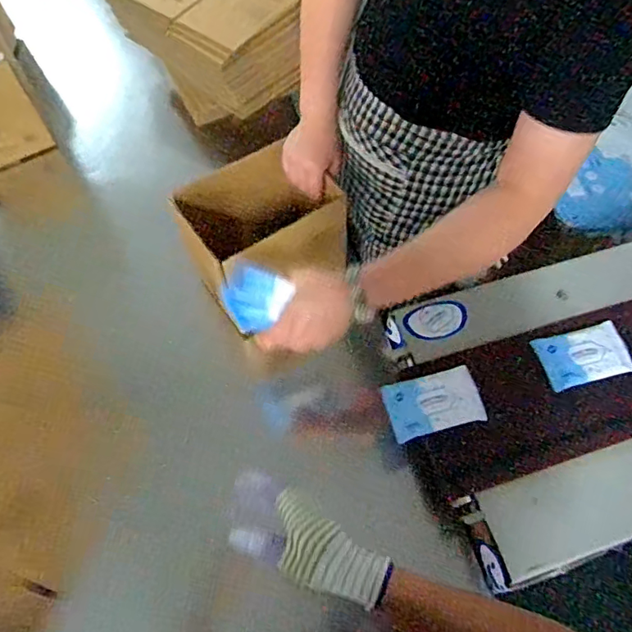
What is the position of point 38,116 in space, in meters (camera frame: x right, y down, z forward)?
(-0.637, -0.453, 1.267)

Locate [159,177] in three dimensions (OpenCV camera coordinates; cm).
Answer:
(-38.2, -33.6, 133.3)

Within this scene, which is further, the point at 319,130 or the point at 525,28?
the point at 319,130

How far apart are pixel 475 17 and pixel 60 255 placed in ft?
3.507

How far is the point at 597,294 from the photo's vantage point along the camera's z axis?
3.478ft

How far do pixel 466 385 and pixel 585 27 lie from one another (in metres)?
0.474

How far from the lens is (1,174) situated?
1.287 m

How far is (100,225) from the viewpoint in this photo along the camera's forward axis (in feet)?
4.337

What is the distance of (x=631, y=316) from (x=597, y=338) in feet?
0.904

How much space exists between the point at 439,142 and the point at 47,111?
3.188 feet

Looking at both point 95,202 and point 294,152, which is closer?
point 294,152

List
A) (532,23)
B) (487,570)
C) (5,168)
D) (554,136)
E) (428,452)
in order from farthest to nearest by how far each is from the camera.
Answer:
(5,168)
(428,452)
(487,570)
(532,23)
(554,136)

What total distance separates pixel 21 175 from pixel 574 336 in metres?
1.261

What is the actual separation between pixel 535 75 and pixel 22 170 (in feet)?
3.773

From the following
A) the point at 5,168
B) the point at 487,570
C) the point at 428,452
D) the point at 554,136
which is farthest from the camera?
the point at 5,168

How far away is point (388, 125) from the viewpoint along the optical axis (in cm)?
81.5

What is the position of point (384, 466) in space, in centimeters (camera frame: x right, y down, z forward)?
(12.3, 27.2, 91.8)

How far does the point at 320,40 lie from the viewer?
83.9cm

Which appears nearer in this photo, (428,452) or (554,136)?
(554,136)

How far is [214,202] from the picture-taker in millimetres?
911

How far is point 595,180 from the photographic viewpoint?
1687 mm

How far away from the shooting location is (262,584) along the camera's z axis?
83.6cm

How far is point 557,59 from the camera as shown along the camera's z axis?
65.5 cm
